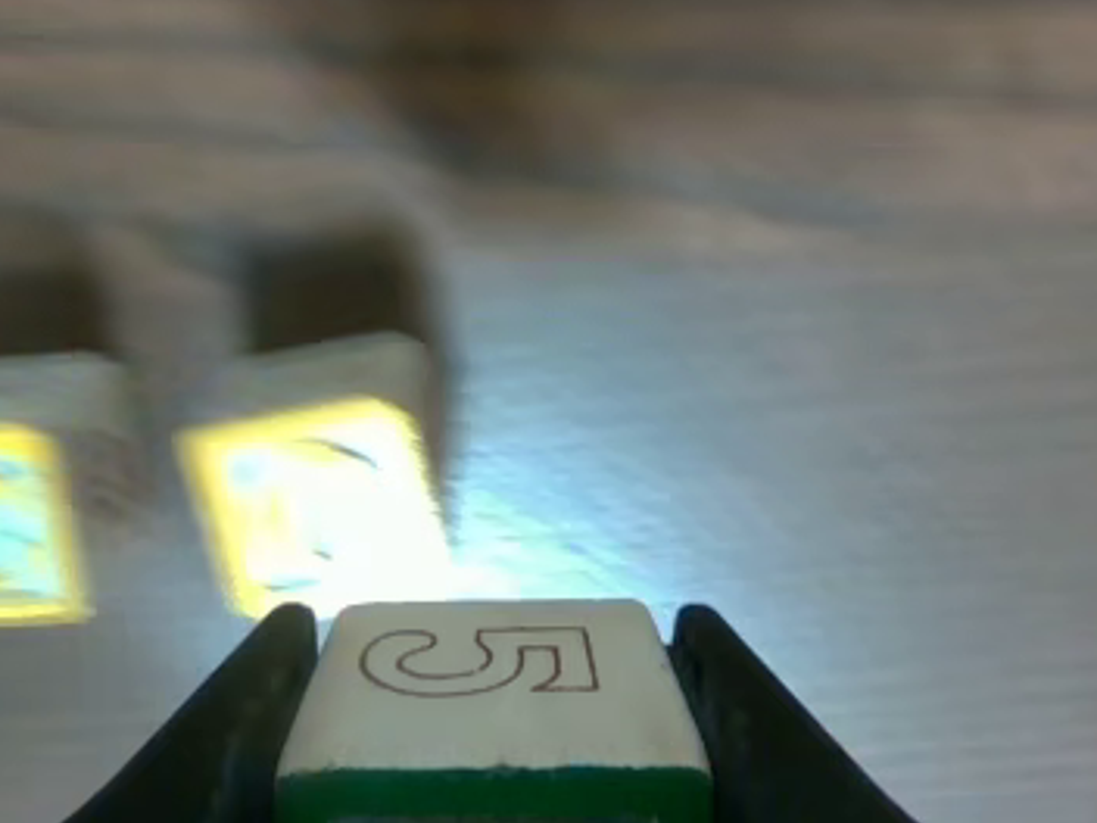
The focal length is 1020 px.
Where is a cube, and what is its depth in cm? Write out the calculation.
Position in the image: (493, 737)
Edge pixels: (291, 734), (696, 734)
Span in pixels = 696 - 291 = 405 px
Physical span ≈ 3.0 cm
Distance = focal length * physical span / span in pixels = 1020 * 3.0 / 405 = 7.6 cm
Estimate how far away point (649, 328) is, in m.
0.16
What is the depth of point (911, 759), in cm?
18.3
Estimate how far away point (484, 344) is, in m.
0.16
